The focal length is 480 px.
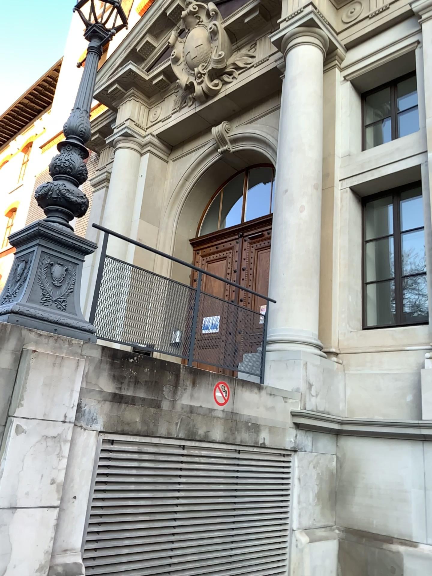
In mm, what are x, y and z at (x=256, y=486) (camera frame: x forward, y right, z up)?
(4168, 360, -1779)

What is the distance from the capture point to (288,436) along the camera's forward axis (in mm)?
4559

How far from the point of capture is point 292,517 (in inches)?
175

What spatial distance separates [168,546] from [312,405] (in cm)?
216

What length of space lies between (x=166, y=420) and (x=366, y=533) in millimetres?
2518

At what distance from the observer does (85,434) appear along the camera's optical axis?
3.03 metres

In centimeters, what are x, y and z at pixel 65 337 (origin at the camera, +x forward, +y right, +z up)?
(302, -95, -35)

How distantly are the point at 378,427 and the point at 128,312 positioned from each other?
2775 millimetres

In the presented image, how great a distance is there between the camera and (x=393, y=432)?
185 inches

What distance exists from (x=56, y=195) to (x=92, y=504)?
214 centimetres

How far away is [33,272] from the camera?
326cm

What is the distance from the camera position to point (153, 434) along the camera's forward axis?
3.44 m

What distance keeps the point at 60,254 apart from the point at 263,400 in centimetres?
222

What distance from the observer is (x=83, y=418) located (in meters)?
3.02

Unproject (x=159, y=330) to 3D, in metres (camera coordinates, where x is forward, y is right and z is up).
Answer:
(4.20, -0.49, -0.43)

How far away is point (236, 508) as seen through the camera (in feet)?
13.0

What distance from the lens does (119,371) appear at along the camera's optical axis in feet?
10.7

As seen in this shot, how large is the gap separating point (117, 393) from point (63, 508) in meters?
0.75
